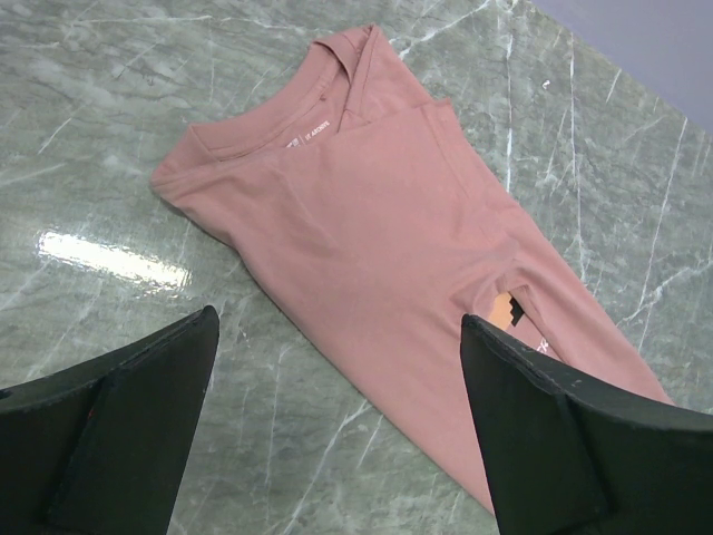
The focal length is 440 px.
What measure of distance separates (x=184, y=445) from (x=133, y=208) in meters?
0.216

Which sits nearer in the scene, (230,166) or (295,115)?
(230,166)

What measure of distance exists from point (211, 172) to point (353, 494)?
0.878ft

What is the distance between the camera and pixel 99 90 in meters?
0.290

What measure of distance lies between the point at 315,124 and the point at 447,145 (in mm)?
133

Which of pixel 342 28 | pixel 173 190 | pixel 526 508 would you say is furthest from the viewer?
pixel 342 28

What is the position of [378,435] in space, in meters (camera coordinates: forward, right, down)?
(0.352, 0.019, 0.133)

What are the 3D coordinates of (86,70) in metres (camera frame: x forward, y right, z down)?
(0.287, -0.179, -0.133)

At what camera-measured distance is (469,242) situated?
40.7 cm

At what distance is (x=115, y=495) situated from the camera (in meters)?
0.088

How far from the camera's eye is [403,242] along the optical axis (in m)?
0.380

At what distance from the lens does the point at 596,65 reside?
536 mm

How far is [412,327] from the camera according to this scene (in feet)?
1.236

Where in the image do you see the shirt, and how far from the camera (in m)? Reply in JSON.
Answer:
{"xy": [379, 223], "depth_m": 0.373}

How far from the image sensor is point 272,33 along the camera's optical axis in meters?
0.349

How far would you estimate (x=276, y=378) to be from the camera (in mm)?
322

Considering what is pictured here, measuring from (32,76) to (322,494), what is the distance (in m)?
0.347

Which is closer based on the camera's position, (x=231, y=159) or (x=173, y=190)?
(x=173, y=190)
